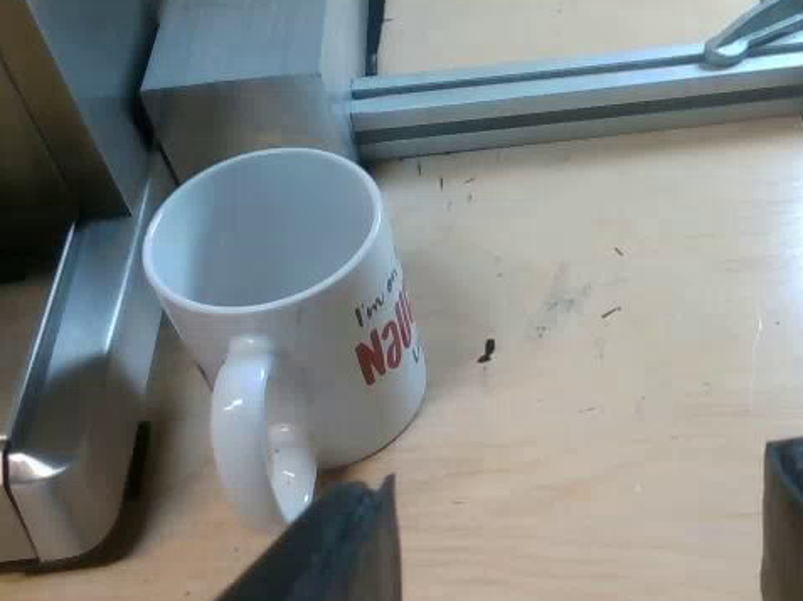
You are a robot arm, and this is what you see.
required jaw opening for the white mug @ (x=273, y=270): 7.4 centimetres
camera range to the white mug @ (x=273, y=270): 41.2 centimetres
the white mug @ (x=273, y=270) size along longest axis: 12.1 centimetres
